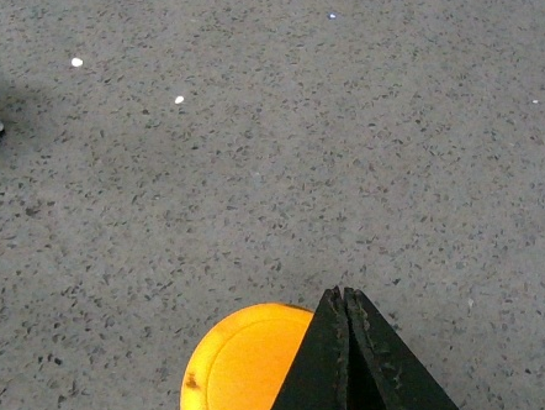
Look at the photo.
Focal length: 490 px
foreground pick, point (426, 22) vs point (308, 341): point (308, 341)
foreground pick, point (9, 8) vs the yellow cap near (242, 382): the yellow cap near (242, 382)
foreground pick, point (498, 317) vs point (241, 314): point (241, 314)
estimated depth of point (232, 251): 17.5cm
point (535, 357) depth value: 15.9cm
